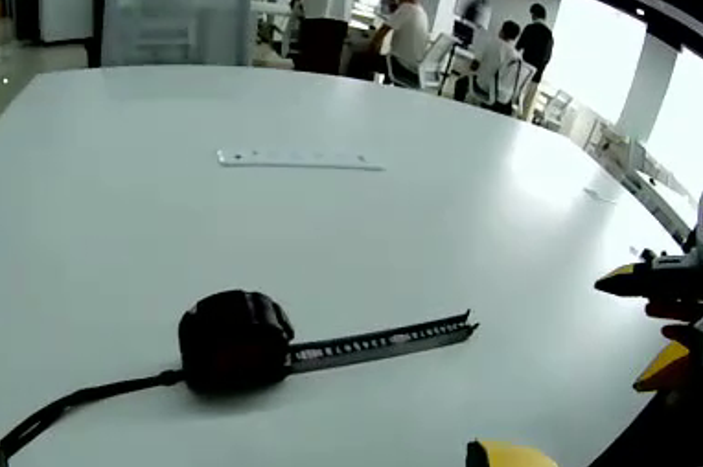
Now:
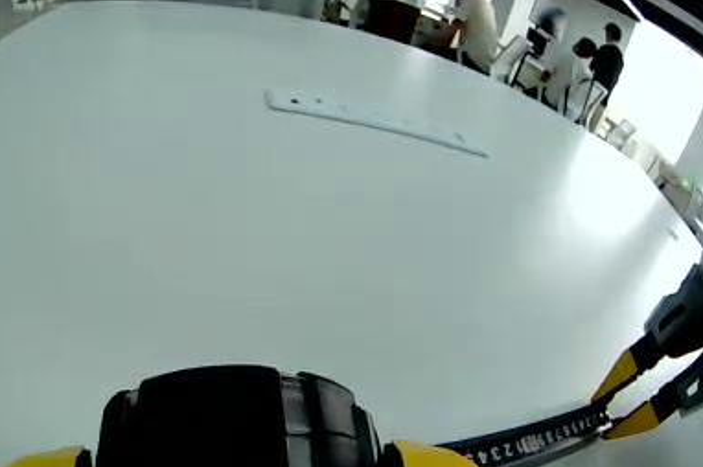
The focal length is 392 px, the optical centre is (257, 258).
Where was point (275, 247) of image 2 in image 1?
[250, 254]
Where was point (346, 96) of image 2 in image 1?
[283, 148]
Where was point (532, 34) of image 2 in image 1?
[459, 26]
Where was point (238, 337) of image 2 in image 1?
hidden
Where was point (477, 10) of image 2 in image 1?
[406, 18]
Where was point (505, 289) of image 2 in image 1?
[390, 259]
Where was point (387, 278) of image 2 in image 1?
[314, 262]
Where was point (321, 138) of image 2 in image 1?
[268, 184]
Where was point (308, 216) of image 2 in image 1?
[266, 234]
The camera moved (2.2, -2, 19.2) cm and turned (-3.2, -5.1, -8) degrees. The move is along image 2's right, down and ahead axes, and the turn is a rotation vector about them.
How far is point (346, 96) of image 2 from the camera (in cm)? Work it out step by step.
Same point in image 1: (283, 148)
Lens distortion: too large to triangulate
Depth ≈ 39.8 cm
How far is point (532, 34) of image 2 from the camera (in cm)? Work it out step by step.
Same point in image 1: (459, 26)
Lens distortion: too large to triangulate
Depth ≈ 315.3 cm
